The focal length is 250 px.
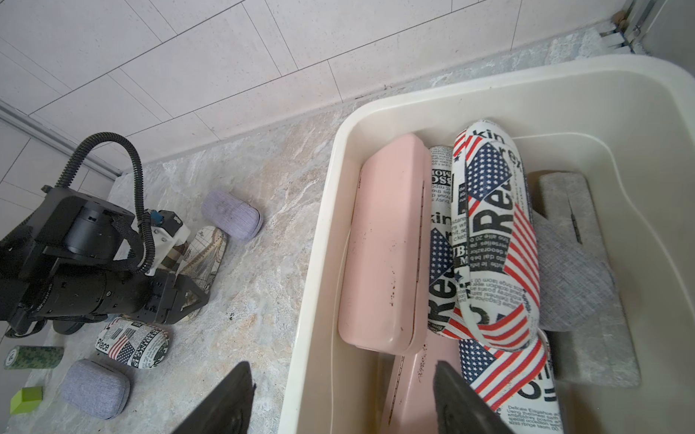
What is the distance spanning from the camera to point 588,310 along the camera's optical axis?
161mm

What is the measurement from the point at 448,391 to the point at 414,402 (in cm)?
16.6

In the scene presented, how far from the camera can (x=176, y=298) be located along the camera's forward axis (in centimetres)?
35.5

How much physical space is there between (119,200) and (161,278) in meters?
0.496

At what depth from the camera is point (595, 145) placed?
214 mm

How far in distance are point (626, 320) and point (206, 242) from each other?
53.3 cm

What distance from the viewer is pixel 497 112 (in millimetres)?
224

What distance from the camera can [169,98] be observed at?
1.726 ft

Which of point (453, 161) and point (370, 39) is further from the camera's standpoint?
point (370, 39)

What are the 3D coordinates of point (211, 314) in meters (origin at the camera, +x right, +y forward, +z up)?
(-0.236, 0.417, -0.158)

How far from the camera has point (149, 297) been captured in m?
0.340

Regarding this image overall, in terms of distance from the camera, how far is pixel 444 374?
8.3 centimetres

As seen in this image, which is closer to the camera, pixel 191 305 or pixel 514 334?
pixel 514 334

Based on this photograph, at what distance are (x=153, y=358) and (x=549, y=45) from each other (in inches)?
31.37

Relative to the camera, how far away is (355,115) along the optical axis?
243 mm

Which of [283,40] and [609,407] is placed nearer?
[609,407]

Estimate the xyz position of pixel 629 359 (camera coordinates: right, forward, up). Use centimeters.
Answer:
(19.0, 17.1, -8.9)
